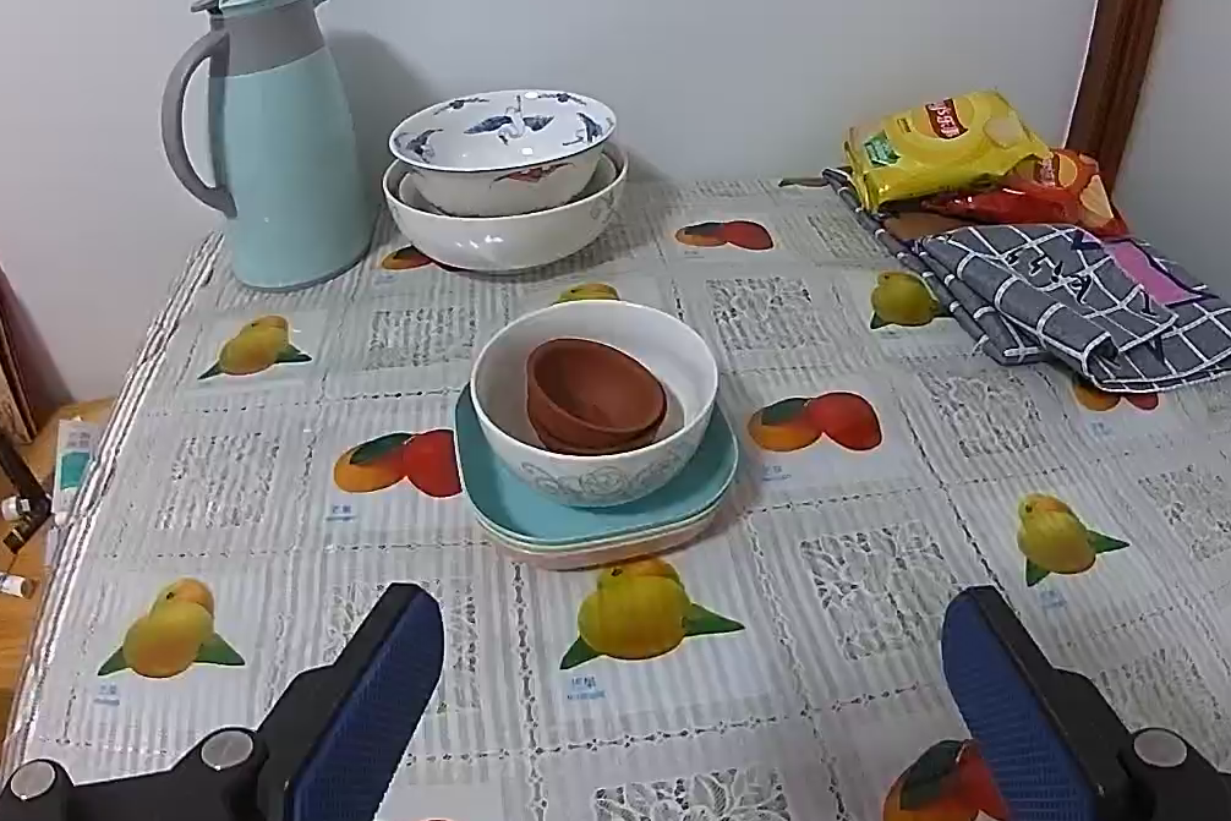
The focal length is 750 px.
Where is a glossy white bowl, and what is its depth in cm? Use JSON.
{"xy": [594, 477], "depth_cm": 33.7}
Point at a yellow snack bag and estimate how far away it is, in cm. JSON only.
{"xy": [939, 142], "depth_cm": 64.0}
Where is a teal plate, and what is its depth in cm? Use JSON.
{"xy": [510, 494], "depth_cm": 38.0}
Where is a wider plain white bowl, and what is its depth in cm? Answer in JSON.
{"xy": [504, 231], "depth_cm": 50.8}
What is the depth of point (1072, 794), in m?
0.071
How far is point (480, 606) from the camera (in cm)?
35.0
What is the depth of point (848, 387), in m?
0.493
